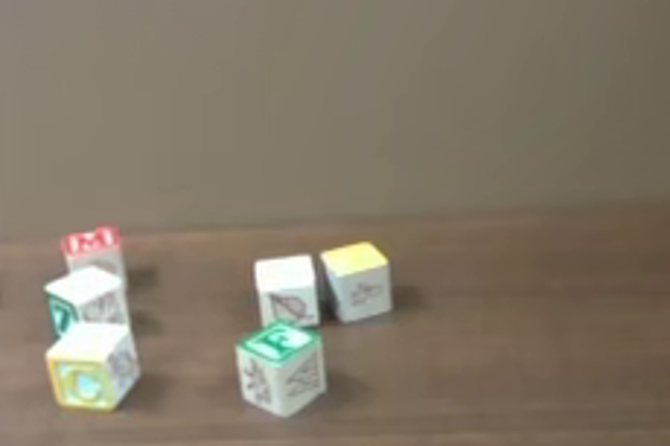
Not the length, the width: how wide is the bird-picture cube at x=284, y=351 (cm)? Tell me briefly.
Answer:
Something like 3.9 centimeters.
